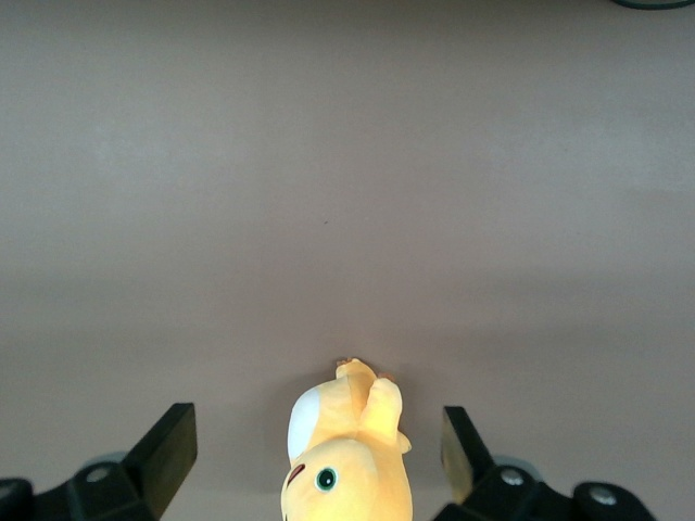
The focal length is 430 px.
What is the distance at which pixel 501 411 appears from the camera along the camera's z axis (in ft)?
1.813

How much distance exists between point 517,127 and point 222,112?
1.149 ft

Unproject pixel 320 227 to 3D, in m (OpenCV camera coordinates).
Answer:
(-0.040, -0.036, 0.526)

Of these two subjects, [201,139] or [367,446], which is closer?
[367,446]

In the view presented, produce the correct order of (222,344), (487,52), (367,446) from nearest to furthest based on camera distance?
(367,446)
(487,52)
(222,344)

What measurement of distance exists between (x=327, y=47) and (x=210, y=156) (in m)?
0.189

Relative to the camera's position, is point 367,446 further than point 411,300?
No

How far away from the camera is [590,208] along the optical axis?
1.713 feet

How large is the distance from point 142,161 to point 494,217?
1.412 ft

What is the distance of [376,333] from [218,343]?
19.9cm

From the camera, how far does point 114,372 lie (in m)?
0.557

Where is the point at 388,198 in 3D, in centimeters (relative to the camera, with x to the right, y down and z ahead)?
(4.1, -7.2, 52.0)

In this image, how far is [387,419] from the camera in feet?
1.622

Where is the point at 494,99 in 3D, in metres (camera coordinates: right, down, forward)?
(0.165, -0.186, 0.508)

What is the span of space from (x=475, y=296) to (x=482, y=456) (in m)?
0.437

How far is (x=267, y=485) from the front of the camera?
0.568 meters

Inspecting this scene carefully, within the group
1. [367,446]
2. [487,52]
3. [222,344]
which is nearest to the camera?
[367,446]

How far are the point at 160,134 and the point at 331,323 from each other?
30.9 cm

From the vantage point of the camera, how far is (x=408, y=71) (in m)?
0.505

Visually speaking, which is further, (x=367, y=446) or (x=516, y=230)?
(x=516, y=230)

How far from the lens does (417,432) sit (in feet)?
1.819

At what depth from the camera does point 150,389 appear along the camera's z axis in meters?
0.557

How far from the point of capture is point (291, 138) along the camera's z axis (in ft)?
1.687
